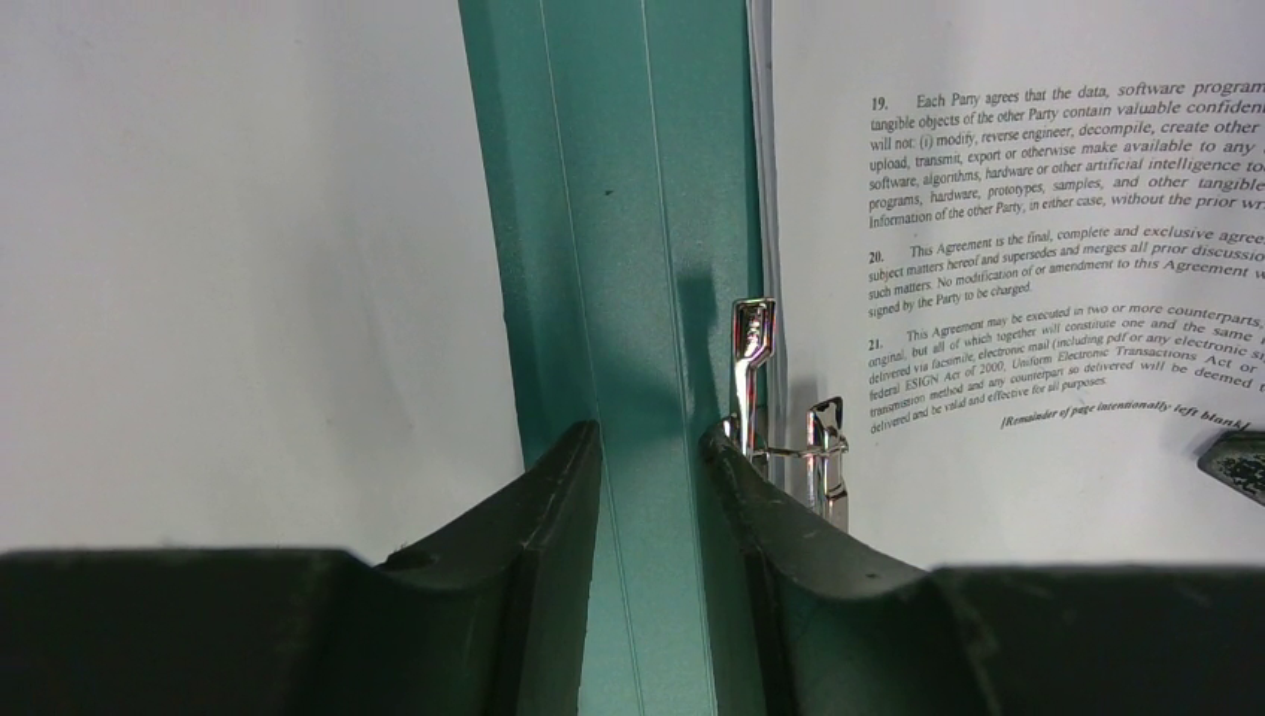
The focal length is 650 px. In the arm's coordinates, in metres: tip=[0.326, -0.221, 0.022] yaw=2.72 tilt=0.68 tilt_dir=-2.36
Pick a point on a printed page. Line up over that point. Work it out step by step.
Printed page: at (1021, 140)
Where the gripper would land: (637, 434)
Gap right in the image ≈ 0.100 m
Gap up in the image ≈ 0.069 m
Image right, in the arm's axes = (cos(yaw), sin(yaw)) = (cos(2.72), sin(2.72)) = (-0.912, 0.409)
Image up, in the arm's axes = (-sin(yaw), cos(yaw)) = (-0.409, -0.912)
Move = gap right · image right + gap up · image up = 0.100 · (-0.912, 0.409) + 0.069 · (-0.409, -0.912) = (-0.119, -0.022) m
Target = tip + move = (0.326, -0.221) + (-0.119, -0.022) = (0.207, -0.243) m
Length of the move = √((-0.119)² + (-0.022)²) = 0.121 m
Lined up to begin with (within 0.02 m)? 0.121 ≥ 0.02, so no
